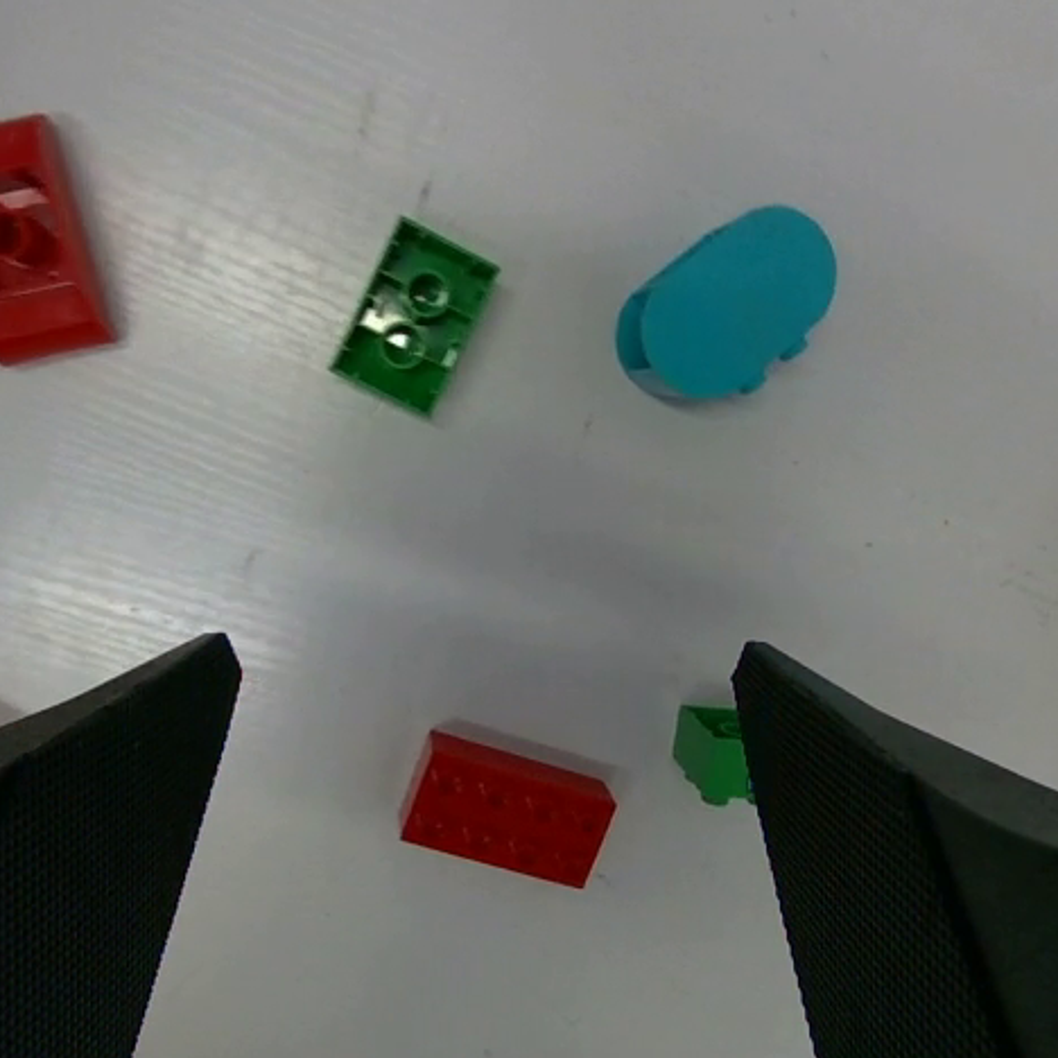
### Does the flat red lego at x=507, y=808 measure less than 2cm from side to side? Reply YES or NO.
NO

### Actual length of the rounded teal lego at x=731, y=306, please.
6.7cm

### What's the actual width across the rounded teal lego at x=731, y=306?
4.0cm

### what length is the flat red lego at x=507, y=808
6.5cm

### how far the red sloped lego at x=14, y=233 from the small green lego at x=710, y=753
24.8cm

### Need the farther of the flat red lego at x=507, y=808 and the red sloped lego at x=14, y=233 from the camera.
The flat red lego

